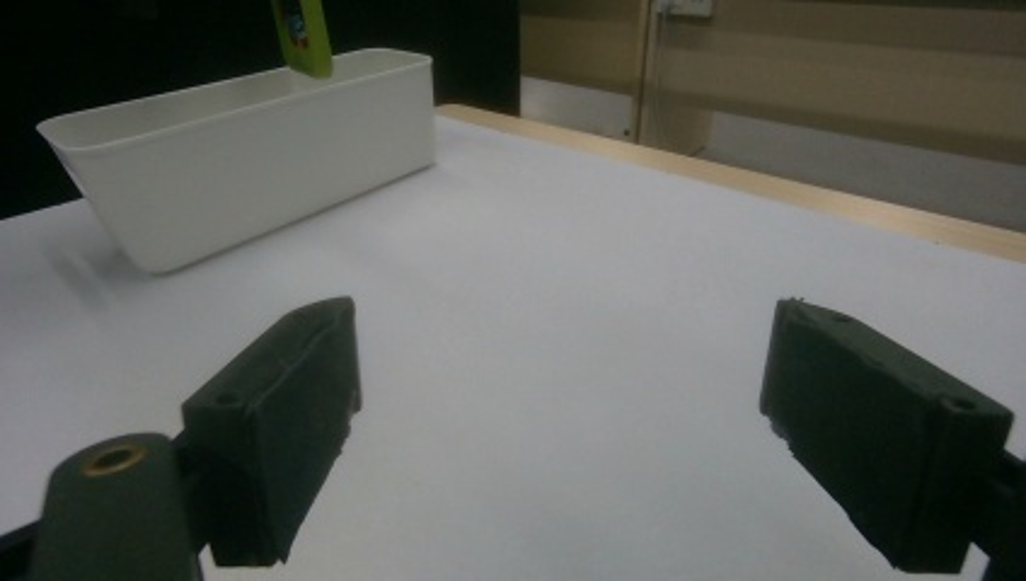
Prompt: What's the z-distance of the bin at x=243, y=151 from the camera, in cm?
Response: 36.3

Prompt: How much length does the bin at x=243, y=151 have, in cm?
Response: 25.5

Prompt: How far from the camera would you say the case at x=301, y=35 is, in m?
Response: 0.391

